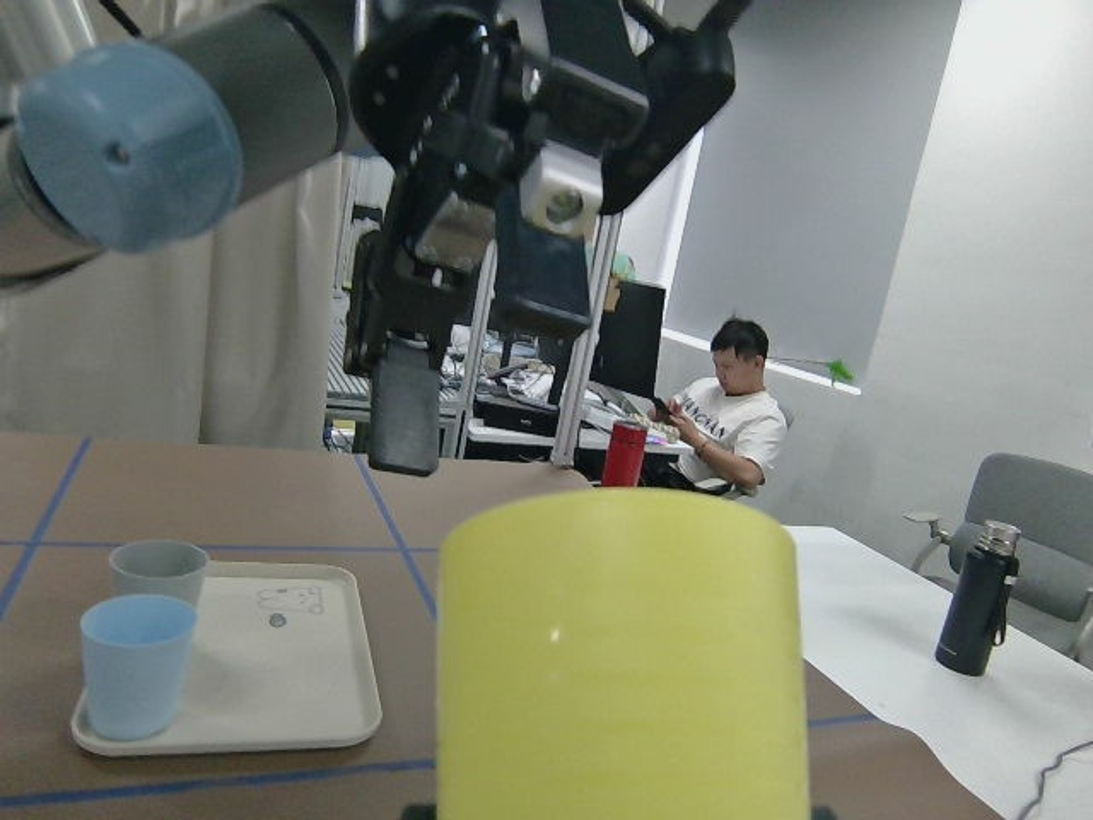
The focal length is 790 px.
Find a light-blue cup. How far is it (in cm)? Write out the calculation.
Pixel: (139, 636)
Edges: (138, 595), (138, 738)
Apparent span = 738 - 595 = 143 px
Actual span ≈ 10.5 cm
Distance from the camera = focal length × actual span / apparent span = 790 × 10.5 / 143 = 58.0 cm
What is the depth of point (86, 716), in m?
0.580
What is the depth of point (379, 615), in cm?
82.3
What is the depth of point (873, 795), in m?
0.668
